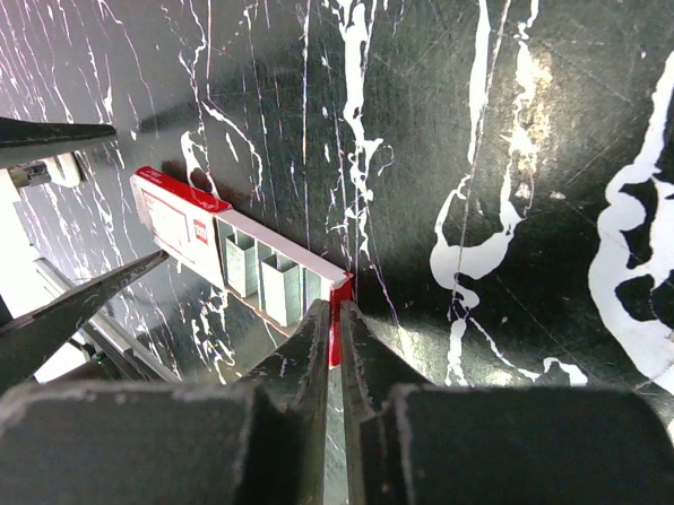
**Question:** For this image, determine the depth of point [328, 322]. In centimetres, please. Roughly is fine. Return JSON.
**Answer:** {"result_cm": 13}

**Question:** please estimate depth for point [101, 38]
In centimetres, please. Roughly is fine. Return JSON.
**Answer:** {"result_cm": 21}

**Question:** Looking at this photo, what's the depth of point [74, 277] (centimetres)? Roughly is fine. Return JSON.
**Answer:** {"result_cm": 49}

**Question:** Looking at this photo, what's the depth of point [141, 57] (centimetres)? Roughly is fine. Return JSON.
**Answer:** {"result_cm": 19}

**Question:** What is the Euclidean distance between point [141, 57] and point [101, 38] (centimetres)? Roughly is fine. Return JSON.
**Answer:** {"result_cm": 4}

